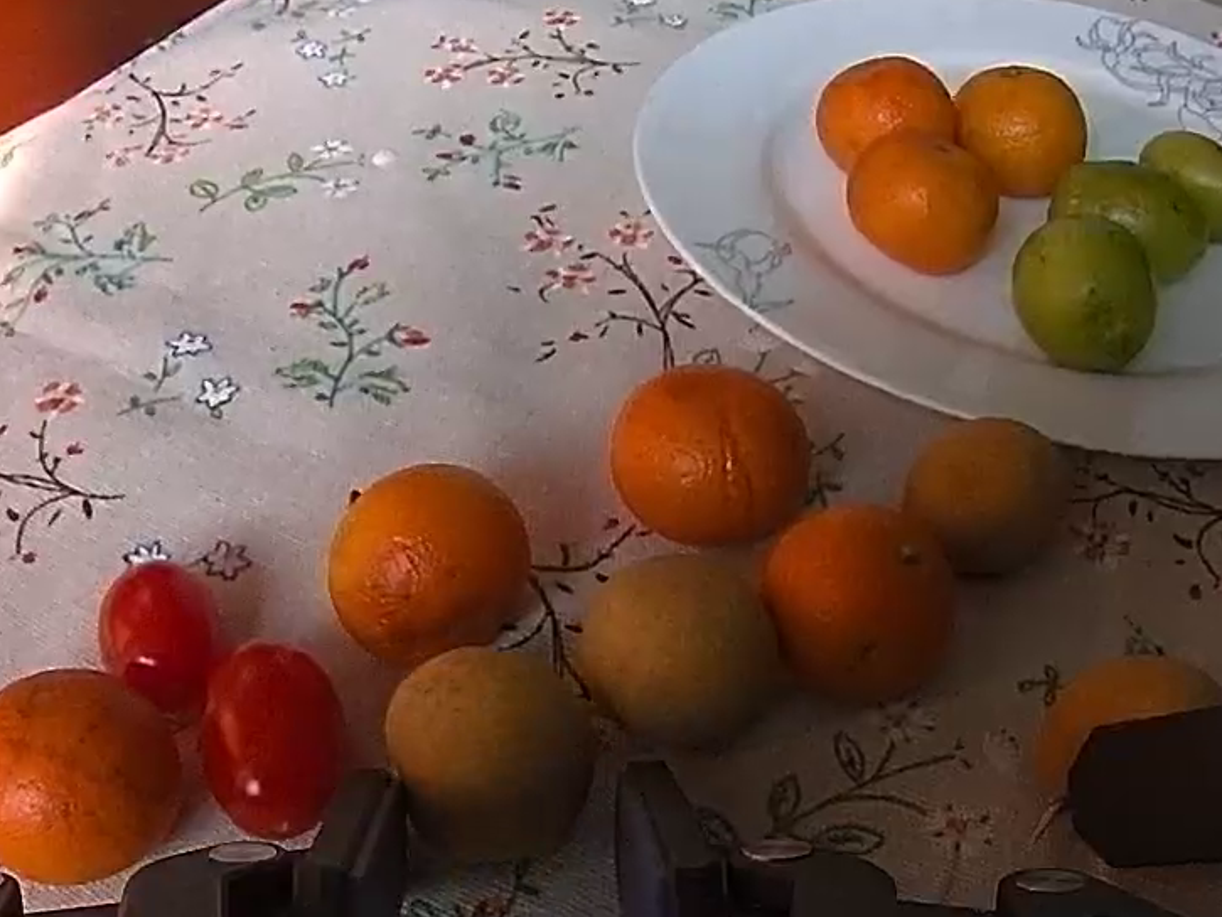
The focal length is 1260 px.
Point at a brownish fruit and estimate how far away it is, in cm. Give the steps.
Pixel: (489, 754)
Edges: (455, 649), (538, 857)
Size in pixels = √((538 - 455)² + (857 - 649)²) = 224 px
Actual size ≈ 3.0 cm
Depth = focal length × actual size / size in pixels = 1260 × 3.0 / 224 = 16.9 cm
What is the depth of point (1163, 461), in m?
0.22
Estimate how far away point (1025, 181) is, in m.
0.27
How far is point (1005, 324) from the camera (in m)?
0.24
